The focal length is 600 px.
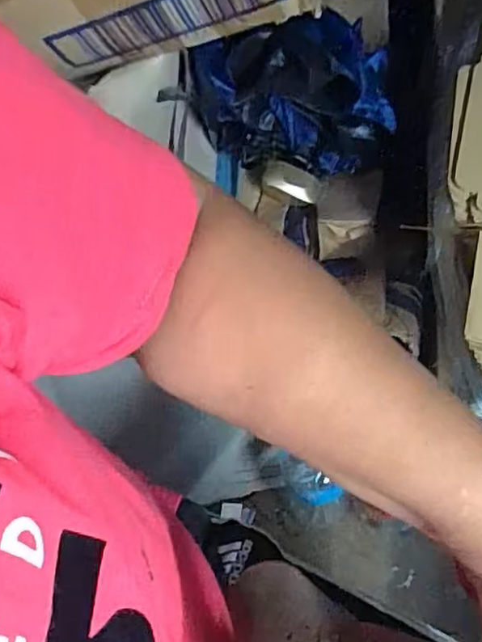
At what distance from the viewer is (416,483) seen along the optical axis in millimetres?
230

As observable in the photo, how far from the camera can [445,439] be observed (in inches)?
9.09

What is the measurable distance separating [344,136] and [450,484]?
1.223 ft

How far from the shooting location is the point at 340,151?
1.764 feet

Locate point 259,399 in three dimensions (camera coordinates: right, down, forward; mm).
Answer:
(10, 35, 255)

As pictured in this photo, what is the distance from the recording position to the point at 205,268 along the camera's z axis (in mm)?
261

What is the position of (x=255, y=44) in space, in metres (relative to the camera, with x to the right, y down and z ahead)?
(0.018, -0.212, 0.499)

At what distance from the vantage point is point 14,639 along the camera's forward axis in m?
0.14

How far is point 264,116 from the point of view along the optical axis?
529mm

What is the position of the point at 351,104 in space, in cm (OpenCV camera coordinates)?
(9.4, -17.0, 49.8)

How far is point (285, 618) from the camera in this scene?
8.62 inches

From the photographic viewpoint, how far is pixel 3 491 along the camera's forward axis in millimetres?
150

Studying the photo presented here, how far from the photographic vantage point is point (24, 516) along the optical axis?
15.3cm
